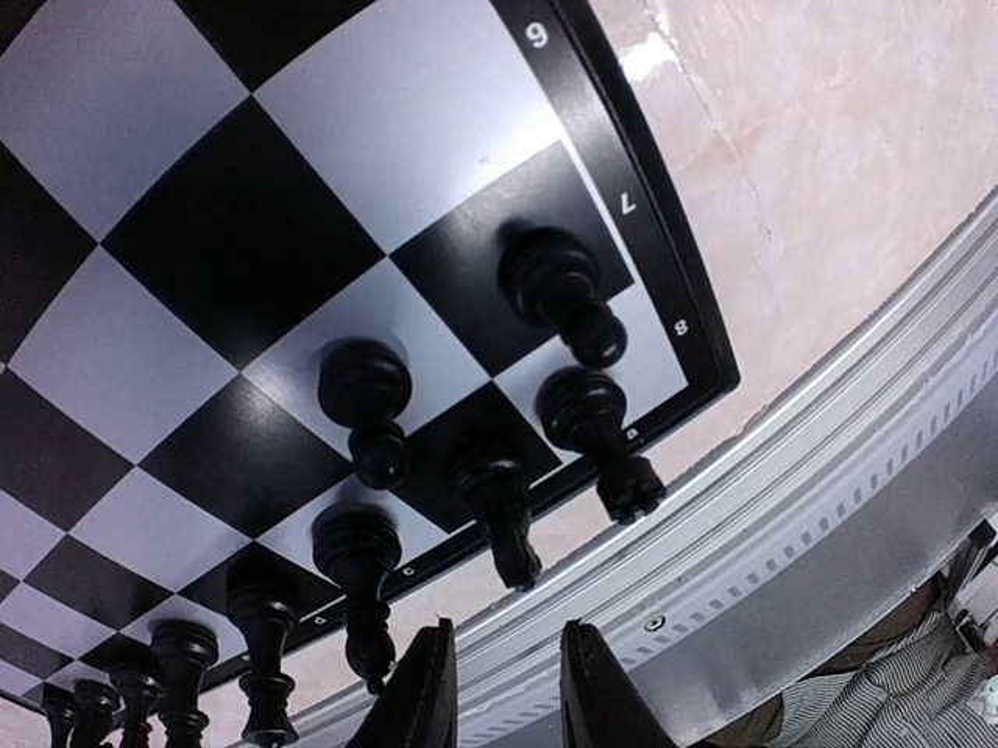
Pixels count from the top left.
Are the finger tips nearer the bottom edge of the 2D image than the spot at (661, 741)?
No.
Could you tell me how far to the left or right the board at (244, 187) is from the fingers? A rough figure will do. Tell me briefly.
4 cm to the left, roughly.
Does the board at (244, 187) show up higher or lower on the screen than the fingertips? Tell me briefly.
The board at (244, 187) is higher in the image.
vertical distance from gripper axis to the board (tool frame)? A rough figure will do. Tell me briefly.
A correction of 8 cm up.
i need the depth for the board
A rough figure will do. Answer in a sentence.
Its depth is about 7 cm.
